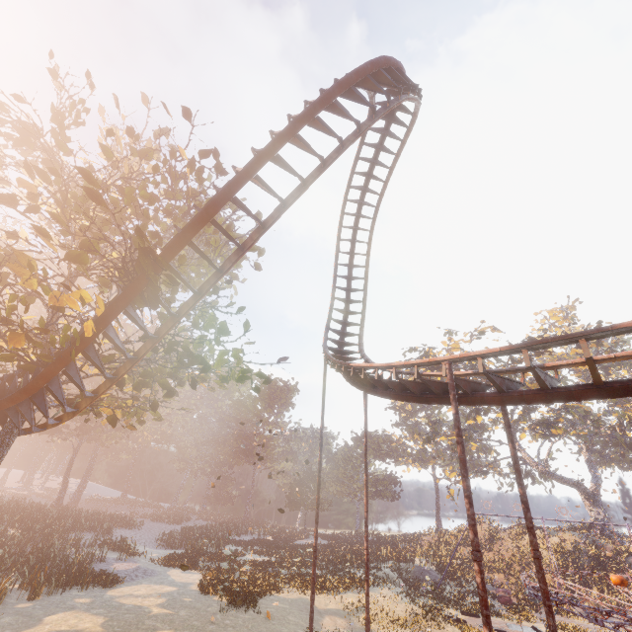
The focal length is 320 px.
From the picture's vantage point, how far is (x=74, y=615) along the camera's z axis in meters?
14.4

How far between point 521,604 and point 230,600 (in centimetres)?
2446

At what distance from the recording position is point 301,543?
4078 centimetres

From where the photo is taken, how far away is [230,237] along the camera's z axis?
29.7 feet

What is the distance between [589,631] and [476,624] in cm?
673

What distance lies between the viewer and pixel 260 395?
64.9 m

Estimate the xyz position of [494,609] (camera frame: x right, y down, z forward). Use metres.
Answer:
(12.59, 20.76, 22.33)

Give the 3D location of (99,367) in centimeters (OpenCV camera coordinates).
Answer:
(-639, 153, 932)

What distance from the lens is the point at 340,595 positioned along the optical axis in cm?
2077

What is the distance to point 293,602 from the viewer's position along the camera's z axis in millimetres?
18891

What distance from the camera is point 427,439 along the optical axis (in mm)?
39438

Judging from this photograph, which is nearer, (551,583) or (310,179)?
(310,179)

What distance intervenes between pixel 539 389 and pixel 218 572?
25.4 m

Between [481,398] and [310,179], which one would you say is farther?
[310,179]

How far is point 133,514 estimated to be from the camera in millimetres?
55062

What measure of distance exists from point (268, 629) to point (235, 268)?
1730cm

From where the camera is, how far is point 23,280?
7828 mm

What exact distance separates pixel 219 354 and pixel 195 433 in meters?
67.4

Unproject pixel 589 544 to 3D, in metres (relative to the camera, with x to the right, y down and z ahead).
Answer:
(27.12, 22.71, 31.39)

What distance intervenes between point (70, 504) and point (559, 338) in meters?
68.9

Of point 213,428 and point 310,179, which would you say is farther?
point 213,428

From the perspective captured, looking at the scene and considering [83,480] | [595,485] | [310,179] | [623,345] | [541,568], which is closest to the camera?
[541,568]

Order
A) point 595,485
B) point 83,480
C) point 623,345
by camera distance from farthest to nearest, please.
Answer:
point 83,480, point 623,345, point 595,485
